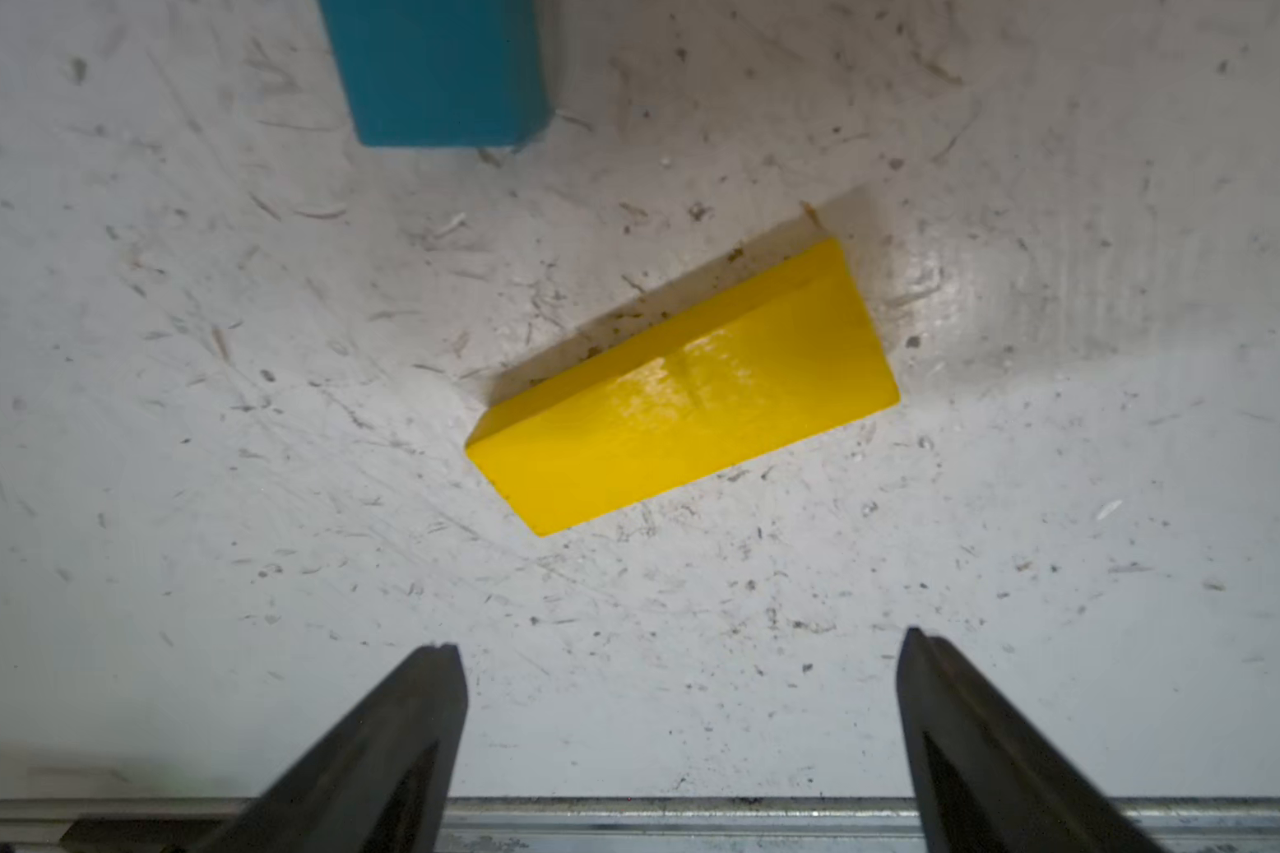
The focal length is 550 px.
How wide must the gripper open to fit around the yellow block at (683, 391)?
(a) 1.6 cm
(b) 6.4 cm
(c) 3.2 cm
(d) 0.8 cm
c
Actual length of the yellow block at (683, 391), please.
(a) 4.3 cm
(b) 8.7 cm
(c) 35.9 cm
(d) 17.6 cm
b
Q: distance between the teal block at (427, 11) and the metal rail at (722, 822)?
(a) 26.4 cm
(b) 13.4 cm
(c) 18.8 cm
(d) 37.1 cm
a
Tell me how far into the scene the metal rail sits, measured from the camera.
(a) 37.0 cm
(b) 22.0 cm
b
